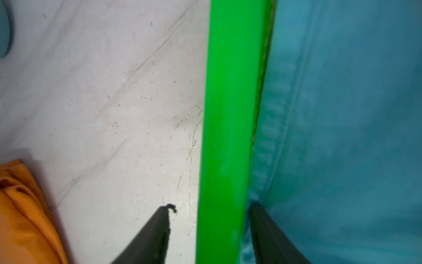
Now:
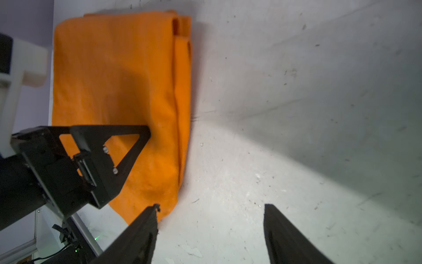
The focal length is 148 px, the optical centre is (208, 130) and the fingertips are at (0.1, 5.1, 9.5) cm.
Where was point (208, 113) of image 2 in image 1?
[85, 170]
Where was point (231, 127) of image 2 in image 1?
[101, 174]
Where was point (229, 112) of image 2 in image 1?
[96, 163]
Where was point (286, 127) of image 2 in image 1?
[128, 159]
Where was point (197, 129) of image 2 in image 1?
[83, 186]
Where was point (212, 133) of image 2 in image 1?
[93, 184]
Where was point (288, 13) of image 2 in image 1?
[98, 90]
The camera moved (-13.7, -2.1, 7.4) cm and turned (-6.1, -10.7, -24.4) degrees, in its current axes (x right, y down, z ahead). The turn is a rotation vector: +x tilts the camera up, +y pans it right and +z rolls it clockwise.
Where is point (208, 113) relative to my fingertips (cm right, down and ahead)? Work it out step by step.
Match in image 1: (85, 170)
Lens distortion: small
Corrected for the turn = (85, 170) rotated by (6.1, 10.7, 24.4) degrees = (124, 108)
Shift in x = 124 - 208 = -84 px
Pixels from centre = 124 - 208 = -84 px
Depth = (focal length * move right - pixels from centre * move ahead) / shift = (148 * (-13.7) - (-84) * 7.4) / (-84) = (-2027.6 - (-621.6)) / (-84) = -1406 / (-84) = 16.7 cm
Right of the camera = (x - centre x) * depth / focal length = (208 - 208) * 16.7 / 148 = 0.0 cm
Down from the camera = (y - centre y) * depth / focal length = (113 - 130) * 16.7 / 148 = -1.9 cm
From the fingertips = (right, down, depth) - fingertips = (0.0, -1.9, 16.7) - (0.1, 5.1, 9.5) = (-0.1, -7.0, 7.2) cm
Would closing now pinch that exact spot? no
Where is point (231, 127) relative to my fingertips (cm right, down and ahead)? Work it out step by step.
Match in image 1: (101, 174)
Lens distortion: small
Corrected for the turn = (101, 174) rotated by (6.1, 10.7, 24.4) degrees = (134, 117)
Shift in x = 134 - 231 = -97 px
Pixels from centre = 134 - 208 = -74 px
Depth = (focal length * move right - pixels from centre * move ahead) / shift = (148 * (-13.7) - (-74) * 7.4) / (-97) = (-2027.6 - (-547.6)) / (-97) = -1480 / (-97) = 15.3 cm
Right of the camera = (x - centre x) * depth / focal length = (231 - 208) * 15.3 / 148 = 2.4 cm
Down from the camera = (y - centre y) * depth / focal length = (127 - 130) * 15.3 / 148 = -0.3 cm
From the fingertips = (right, down, depth) - fingertips = (2.4, -0.3, 15.3) - (0.1, 5.1, 9.5) = (2.3, -5.4, 5.8) cm
Would closing now pinch that exact spot? no
